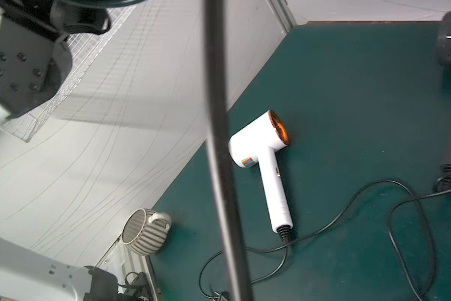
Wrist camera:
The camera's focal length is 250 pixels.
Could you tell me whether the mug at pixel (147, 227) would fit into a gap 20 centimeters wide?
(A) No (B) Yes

(B)

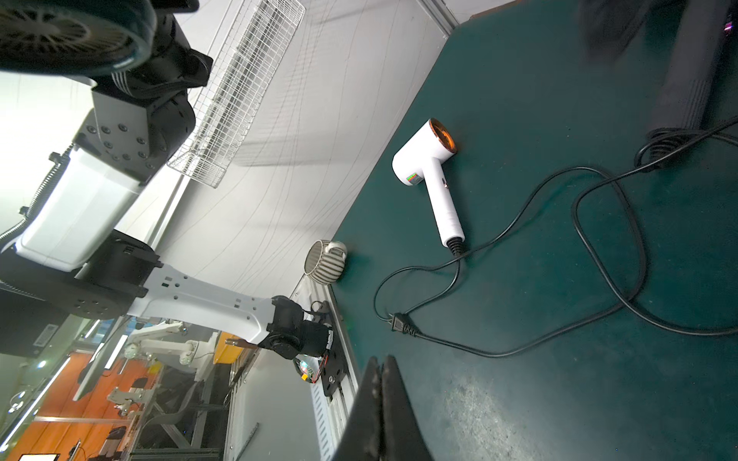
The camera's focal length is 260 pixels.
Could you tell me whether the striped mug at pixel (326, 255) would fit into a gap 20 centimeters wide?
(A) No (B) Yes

(B)

